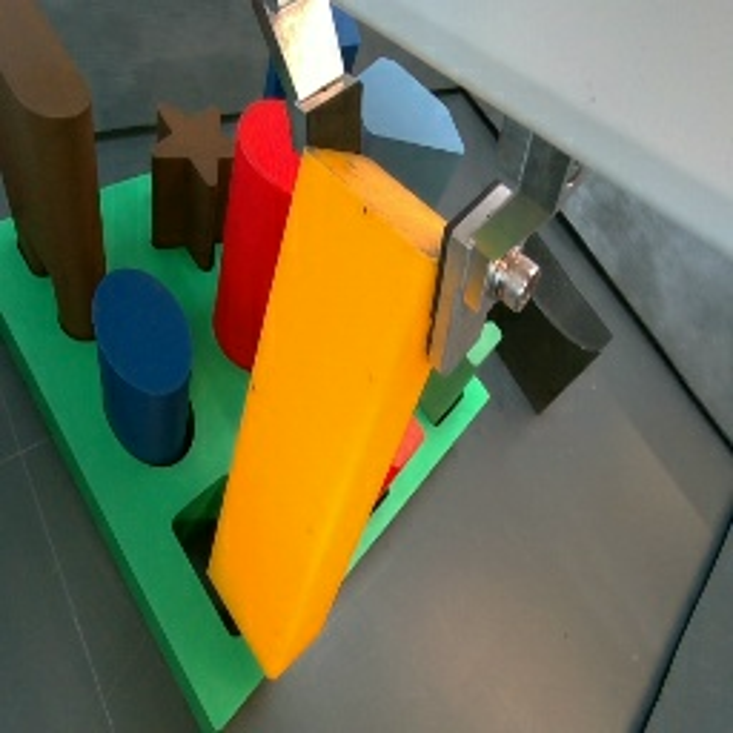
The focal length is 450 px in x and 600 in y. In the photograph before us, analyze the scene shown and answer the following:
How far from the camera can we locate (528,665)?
0.300m

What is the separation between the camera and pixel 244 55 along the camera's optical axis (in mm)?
420

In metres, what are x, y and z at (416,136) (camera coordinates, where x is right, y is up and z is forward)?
(0.033, 0.097, 0.248)

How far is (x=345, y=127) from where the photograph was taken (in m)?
0.140

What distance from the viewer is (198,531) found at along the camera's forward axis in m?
0.255

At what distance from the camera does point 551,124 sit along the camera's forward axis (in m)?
0.071

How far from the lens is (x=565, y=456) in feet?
1.307

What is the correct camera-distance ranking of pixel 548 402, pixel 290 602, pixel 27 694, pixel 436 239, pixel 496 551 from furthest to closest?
pixel 548 402 > pixel 496 551 > pixel 27 694 > pixel 290 602 > pixel 436 239

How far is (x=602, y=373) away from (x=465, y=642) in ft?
0.957

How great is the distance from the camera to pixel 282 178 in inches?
7.65

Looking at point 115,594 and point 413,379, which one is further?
point 115,594

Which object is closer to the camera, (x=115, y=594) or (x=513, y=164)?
(x=513, y=164)

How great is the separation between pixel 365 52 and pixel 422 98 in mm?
287

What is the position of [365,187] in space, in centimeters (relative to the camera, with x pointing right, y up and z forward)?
(0.2, 3.9, 12.8)

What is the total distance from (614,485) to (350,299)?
37.8 centimetres

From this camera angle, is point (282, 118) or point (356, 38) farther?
point (356, 38)

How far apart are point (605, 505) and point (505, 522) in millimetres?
114

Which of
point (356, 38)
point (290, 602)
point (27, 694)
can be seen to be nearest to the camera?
point (290, 602)

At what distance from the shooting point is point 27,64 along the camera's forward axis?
170mm

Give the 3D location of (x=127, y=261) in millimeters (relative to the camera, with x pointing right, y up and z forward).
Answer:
(-137, 48, 266)

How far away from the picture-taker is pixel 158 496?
21.7 centimetres

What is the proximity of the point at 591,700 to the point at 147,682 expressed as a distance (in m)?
0.284

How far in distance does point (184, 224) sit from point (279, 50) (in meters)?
0.179
